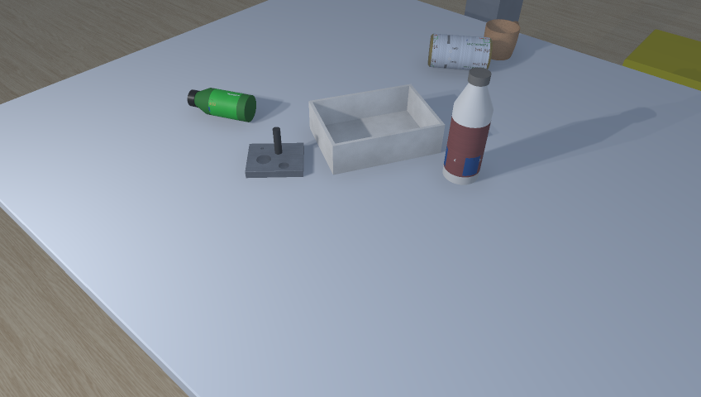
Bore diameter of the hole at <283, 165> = 0.6 inches
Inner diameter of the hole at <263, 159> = 0.9 inches
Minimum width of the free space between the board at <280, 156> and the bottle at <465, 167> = 8.7 inches
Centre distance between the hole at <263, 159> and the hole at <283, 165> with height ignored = 1.4 inches
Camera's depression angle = 42°
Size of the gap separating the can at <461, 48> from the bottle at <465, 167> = 11.5 inches
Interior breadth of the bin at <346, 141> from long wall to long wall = 4.9 inches
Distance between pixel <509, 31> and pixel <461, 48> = 6.5 inches
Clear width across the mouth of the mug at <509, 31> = 2.7 inches
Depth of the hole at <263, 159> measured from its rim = 0.3 inches
